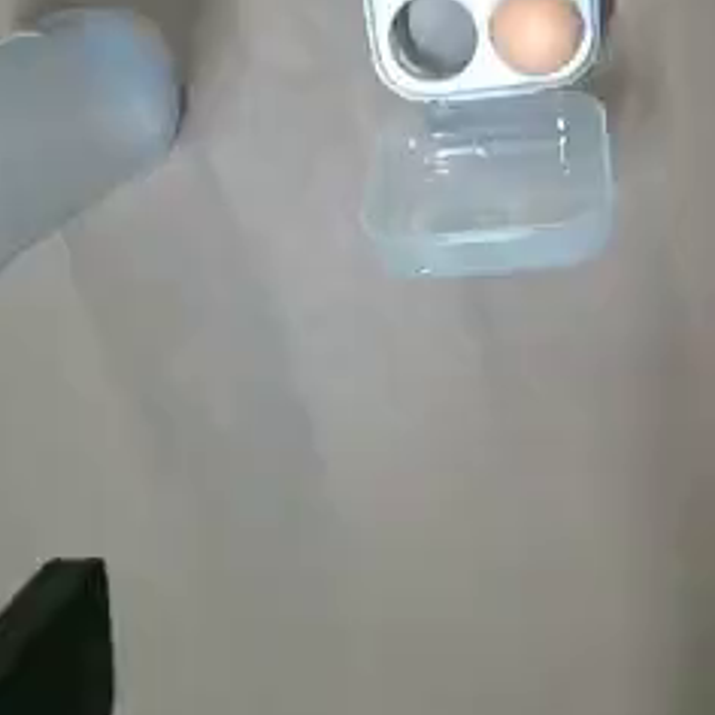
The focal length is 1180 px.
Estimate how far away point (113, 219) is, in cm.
59.1
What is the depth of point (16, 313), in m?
0.61
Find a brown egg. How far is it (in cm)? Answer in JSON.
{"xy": [537, 22], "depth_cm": 50.8}
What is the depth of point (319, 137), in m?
0.58
